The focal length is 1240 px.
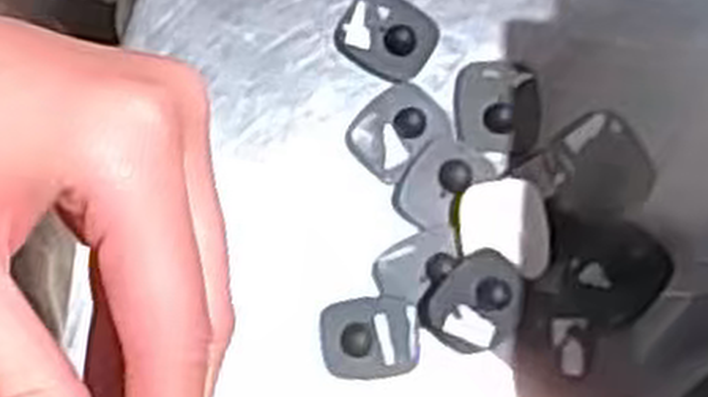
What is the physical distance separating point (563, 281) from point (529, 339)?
0.105ft

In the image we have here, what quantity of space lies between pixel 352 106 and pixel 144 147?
1.291 ft

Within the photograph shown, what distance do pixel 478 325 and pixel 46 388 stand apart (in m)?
0.370

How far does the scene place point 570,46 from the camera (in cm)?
63.7

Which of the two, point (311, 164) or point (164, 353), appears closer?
point (164, 353)

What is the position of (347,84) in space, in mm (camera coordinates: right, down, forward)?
(-3, -57, 619)

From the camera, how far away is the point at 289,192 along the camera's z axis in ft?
1.998

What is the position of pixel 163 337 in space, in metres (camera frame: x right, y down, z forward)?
(-0.036, 0.026, 0.232)

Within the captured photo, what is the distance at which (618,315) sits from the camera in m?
0.604

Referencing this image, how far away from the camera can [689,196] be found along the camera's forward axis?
0.618 meters

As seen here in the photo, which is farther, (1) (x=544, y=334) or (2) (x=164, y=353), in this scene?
(1) (x=544, y=334)

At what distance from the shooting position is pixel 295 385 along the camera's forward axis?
1.949 ft

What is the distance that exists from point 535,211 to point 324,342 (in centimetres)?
11.7

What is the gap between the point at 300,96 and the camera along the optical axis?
2.030 feet

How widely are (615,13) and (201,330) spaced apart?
1.497ft

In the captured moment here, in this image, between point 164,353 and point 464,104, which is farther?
point 464,104

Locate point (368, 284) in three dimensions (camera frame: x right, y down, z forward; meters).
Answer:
(0.006, 0.040, 0.599)

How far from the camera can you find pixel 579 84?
630 millimetres

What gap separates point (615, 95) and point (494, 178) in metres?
0.081

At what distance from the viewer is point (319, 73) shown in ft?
2.036

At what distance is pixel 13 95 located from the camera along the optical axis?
0.230 m
